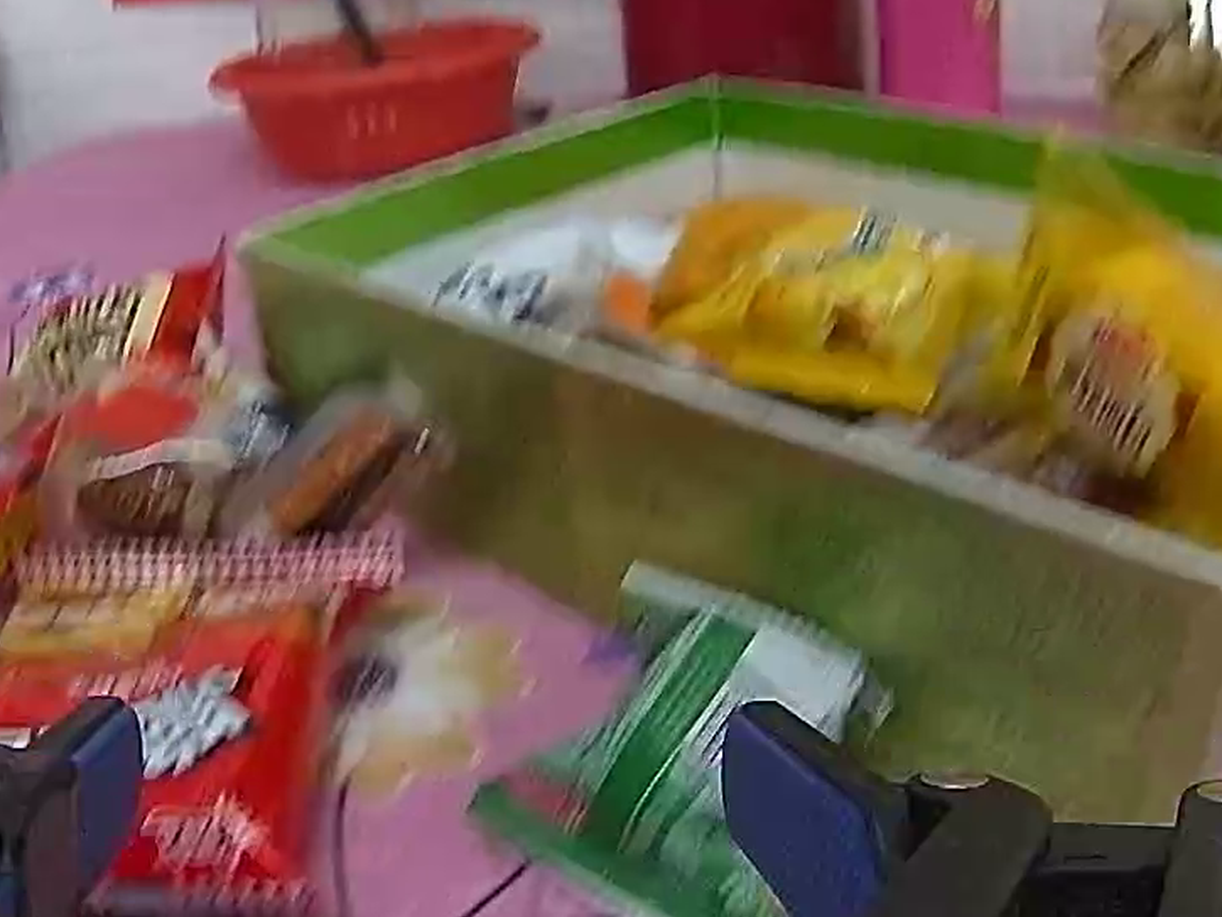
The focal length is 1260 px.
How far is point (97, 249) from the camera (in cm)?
61.1
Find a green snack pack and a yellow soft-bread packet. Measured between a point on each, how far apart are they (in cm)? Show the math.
Green snack pack: at (623, 806), depth ≈ 20.1 cm
Yellow soft-bread packet: at (1150, 357), depth ≈ 22.1 cm
Gap in the image plane ≈ 13.4 cm
Depth gap = 22.1 - 20.1 = 2.0 cm
Distance = sqrt(gap in the image plane^2 + depth gap^2) = sqrt(13.4^2 + 2.0^2) = 13.5 cm
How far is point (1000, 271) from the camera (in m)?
0.344
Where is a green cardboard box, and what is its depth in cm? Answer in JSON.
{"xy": [1103, 662], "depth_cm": 17.1}
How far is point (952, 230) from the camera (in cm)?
38.5
